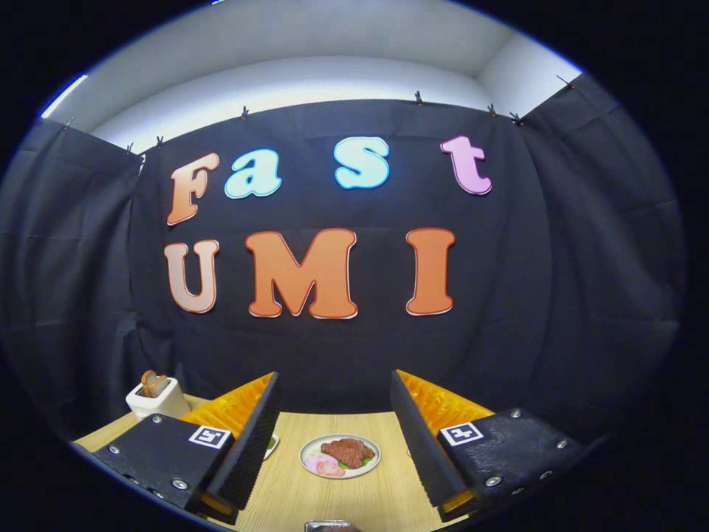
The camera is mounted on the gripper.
Query: In the actual world, point x=158, y=341 is how far from point x=244, y=253 (cm)? Number only.
Result: 67.9
Query: Find the depth of point x=217, y=315. Report lengths in cm. Number only.
Result: 77.6
Query: How far is point x=394, y=267 located from point x=298, y=174 (cm)? Number only.
Result: 48.3
